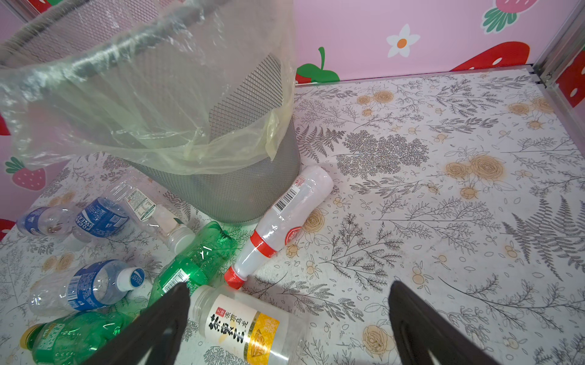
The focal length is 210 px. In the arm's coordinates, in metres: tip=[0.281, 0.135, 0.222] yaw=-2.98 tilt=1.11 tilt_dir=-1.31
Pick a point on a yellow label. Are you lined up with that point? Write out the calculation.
Yellow label: pixel (263, 331)
Spot straight below the gripper: (323, 322)
Offset right in the picture ≈ -0.061 m
Offset up in the picture ≈ -0.008 m
Picture right, in the arm's axes = (cos(yaw), sin(yaw)) = (cos(-2.98), sin(-2.98)) = (-0.987, -0.161)
Picture up, in the arm's axes = (-sin(yaw), cos(yaw)) = (0.161, -0.987)
Move = offset right × picture right + offset up × picture up = -0.061 × (-0.987, -0.161) + (-0.008) × (0.161, -0.987) = (0.059, 0.018) m
Goal = tip + move = (0.281, 0.135) + (0.059, 0.018) = (0.340, 0.153) m
Distance to move = √(0.059² + 0.018²) = 0.062 m
Lined up (within 0.02 m)? 0.062 ≥ 0.02, so no
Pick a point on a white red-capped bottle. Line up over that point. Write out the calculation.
White red-capped bottle: pixel (283, 219)
Spot straight below the gripper: (323, 322)
Offset right in the picture ≈ -0.039 m
Offset up in the picture ≈ 0.114 m
Picture right, in the arm's axes = (cos(yaw), sin(yaw)) = (cos(-2.98), sin(-2.98)) = (-0.987, -0.161)
Picture up, in the arm's axes = (-sin(yaw), cos(yaw)) = (0.161, -0.987)
Move = offset right × picture right + offset up × picture up = -0.039 × (-0.987, -0.161) + 0.114 × (0.161, -0.987) = (0.057, -0.106) m
Goal = tip + move = (0.281, 0.135) + (0.057, -0.106) = (0.338, 0.029) m
Distance to move = √(0.057² + (-0.106)²) = 0.120 m
Lined up before the move (within 0.02 m)? 0.120 ≥ 0.02, so no
